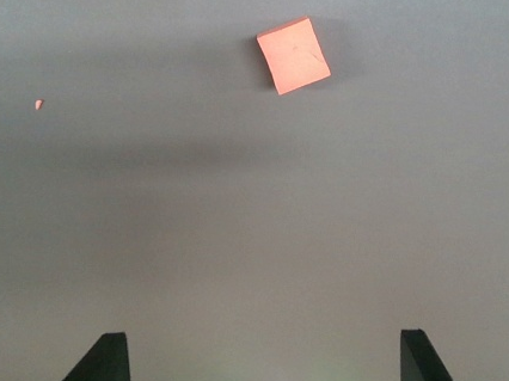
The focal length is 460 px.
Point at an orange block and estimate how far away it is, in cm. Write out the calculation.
Position in the image: (294, 55)
Opposite edges: (281, 26), (304, 86)
Apparent size = √((304 - 281)² + (86 - 26)²) = 64 px
Real size ≈ 6.6 cm
Depth = focal length × real size / apparent size = 460 × 6.6 / 64 = 47.4 cm
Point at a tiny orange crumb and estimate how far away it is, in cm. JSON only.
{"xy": [38, 105], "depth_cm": 54.6}
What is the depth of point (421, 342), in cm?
13.6
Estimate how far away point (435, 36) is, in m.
0.53
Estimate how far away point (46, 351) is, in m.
0.67
